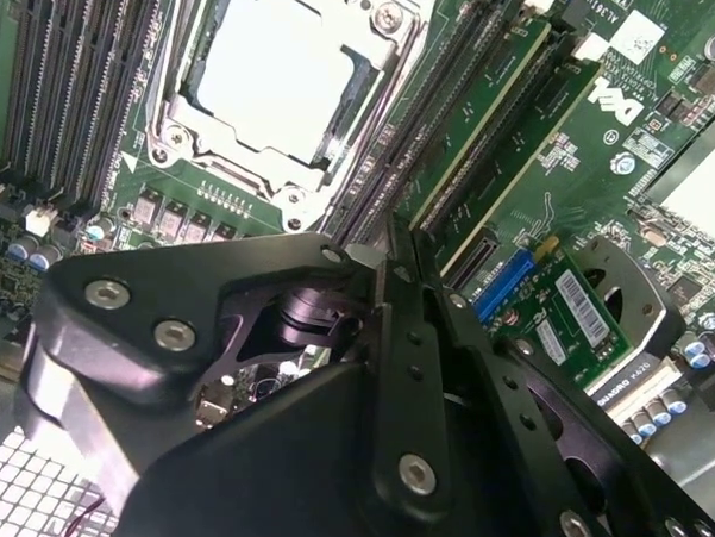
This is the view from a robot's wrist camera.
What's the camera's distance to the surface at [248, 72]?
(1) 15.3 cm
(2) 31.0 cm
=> 1
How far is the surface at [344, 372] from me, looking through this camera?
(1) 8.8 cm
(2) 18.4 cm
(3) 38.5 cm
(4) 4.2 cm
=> 1
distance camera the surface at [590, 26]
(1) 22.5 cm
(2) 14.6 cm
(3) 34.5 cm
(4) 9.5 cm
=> 2
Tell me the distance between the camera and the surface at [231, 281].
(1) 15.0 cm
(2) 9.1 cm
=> 2
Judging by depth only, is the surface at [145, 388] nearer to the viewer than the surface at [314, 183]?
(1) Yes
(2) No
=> 1
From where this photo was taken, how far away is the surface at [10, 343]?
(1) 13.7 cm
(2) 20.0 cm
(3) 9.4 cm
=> 2
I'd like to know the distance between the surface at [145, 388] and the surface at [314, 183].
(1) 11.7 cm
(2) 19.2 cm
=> 1
